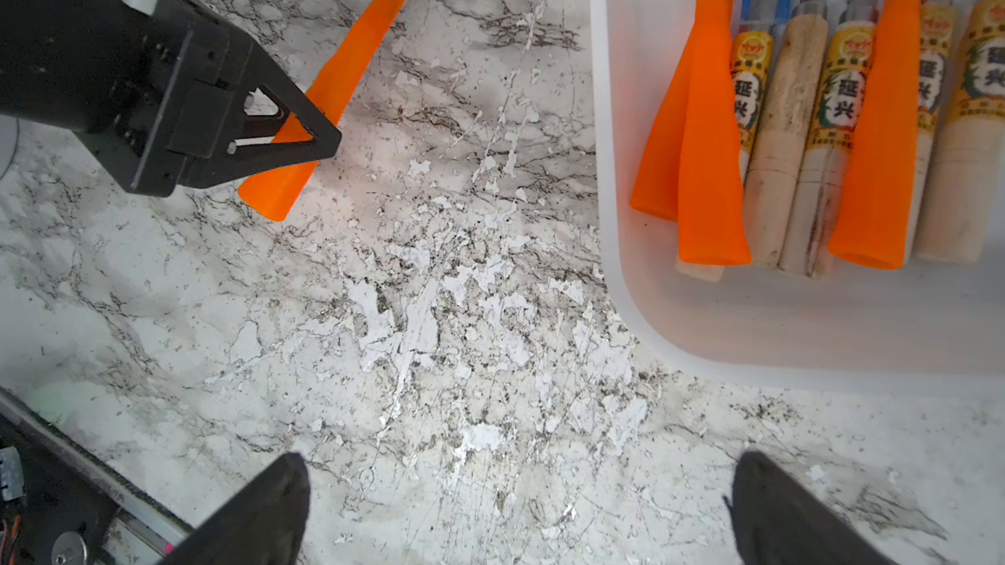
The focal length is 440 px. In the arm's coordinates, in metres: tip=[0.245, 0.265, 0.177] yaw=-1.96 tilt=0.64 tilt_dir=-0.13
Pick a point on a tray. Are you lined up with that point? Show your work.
Tray: at (609, 147)
Going straight down, the gripper lands at: (564, 367)
Offset right in the image ≈ 0.026 m
Offset up in the image ≈ 0.100 m
Image right, in the arm's axes = (cos(yaw), sin(yaw)) = (cos(-1.96), sin(-1.96)) = (-0.379, -0.925)
Image up, in the arm's axes = (-sin(yaw), cos(yaw)) = (0.925, -0.379)
Move = offset right × image right + offset up × image up = 0.026 × (-0.379, -0.925) + 0.100 × (0.925, -0.379) = (0.083, -0.062) m
Goal = tip + move = (0.245, 0.265) + (0.083, -0.062) = (0.328, 0.203) m
Distance to move = √(0.083² + (-0.062)²) = 0.104 m
Lined up (within 0.02 m)? 0.104 ≥ 0.02, so no
